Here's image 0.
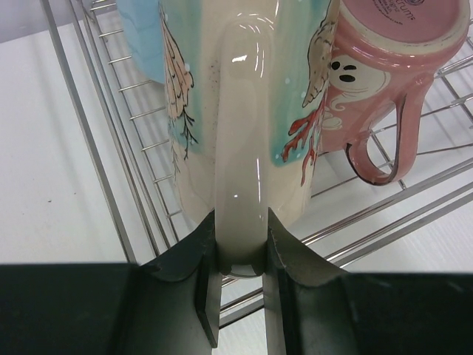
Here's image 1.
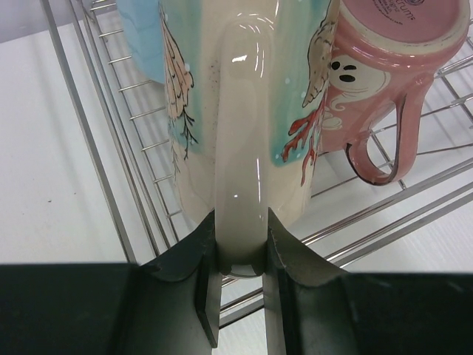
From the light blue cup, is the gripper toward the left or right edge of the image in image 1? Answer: right
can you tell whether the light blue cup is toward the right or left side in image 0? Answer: left
